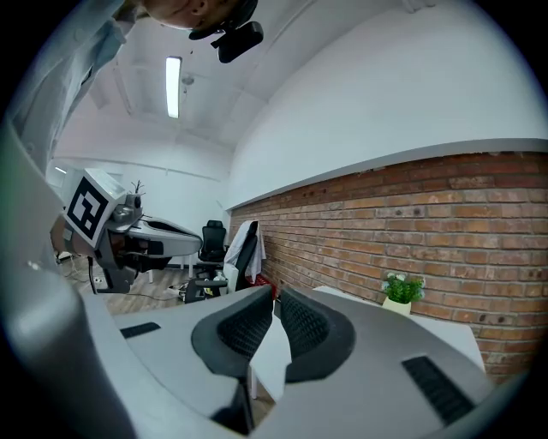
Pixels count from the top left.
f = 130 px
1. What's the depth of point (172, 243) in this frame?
about 14 centimetres
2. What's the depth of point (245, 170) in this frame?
about 203 centimetres
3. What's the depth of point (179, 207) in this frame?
about 246 centimetres
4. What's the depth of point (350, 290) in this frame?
about 62 centimetres
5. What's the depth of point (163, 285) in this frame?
about 153 centimetres
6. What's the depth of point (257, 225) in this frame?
about 122 centimetres
